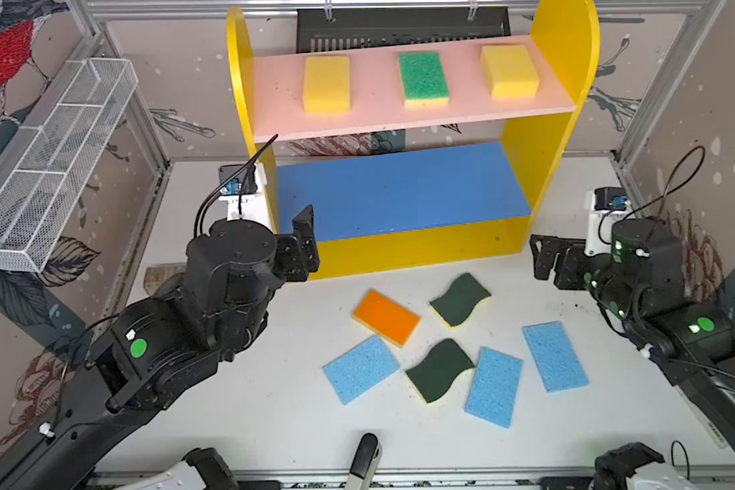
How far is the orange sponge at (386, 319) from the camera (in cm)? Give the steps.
Physical size ~ 12.3 cm
Endpoints: (358, 303), (414, 335)
Size in the image = sqrt((414 - 358)**2 + (335 - 303)**2) = 64 px
Focal length ~ 490 px
Depth = focal length * physical size / size in the image = 490 * 12.3 / 64 = 94.2 cm
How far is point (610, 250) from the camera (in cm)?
56.4
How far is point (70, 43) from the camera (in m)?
0.94
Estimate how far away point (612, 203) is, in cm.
62.8
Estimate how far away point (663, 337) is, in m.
0.50
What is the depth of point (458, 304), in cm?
96.0
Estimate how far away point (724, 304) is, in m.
0.92
